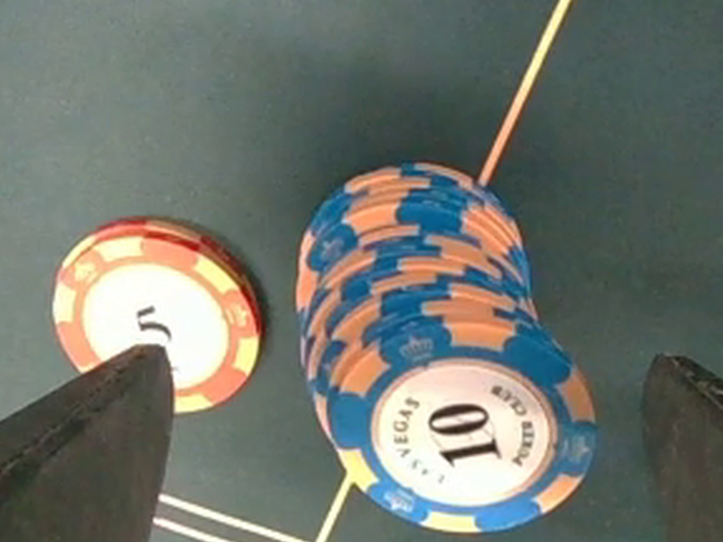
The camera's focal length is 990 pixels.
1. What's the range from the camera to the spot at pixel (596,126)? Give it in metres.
Around 0.167 metres
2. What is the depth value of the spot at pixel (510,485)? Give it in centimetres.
Around 15.1 centimetres
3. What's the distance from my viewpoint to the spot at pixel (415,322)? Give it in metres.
Around 0.142 metres
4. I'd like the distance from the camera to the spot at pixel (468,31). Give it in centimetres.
Around 16.2 centimetres
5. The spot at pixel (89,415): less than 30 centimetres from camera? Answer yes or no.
Yes
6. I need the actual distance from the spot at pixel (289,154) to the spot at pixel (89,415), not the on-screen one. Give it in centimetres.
Around 7.4 centimetres
